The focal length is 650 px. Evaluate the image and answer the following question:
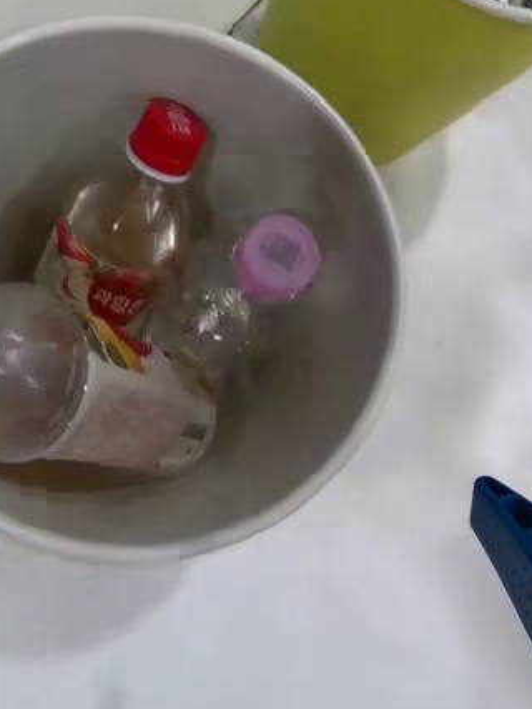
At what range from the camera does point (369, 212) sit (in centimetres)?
30.0

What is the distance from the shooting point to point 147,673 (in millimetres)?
431

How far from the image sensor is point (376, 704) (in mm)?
466

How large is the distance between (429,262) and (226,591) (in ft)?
0.96

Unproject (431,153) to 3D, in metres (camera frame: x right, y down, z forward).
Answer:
(0.137, -0.166, 0.540)

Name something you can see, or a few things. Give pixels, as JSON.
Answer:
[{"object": "plastic bottle", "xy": [17, 386]}]

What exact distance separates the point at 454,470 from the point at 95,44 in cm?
38.9

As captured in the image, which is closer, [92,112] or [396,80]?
[92,112]

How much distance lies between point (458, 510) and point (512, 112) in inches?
13.40

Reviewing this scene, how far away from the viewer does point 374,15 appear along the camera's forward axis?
0.33m

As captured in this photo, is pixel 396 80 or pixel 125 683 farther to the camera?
pixel 125 683

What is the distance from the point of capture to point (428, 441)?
0.50 meters

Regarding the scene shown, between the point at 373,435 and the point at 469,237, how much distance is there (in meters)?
0.18

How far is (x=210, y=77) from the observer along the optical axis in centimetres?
29.5

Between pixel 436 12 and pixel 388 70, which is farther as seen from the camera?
pixel 388 70

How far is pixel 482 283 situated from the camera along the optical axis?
0.54 m

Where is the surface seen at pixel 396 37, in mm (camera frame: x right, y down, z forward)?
(69, -167, 338)

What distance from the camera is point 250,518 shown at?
0.28 meters
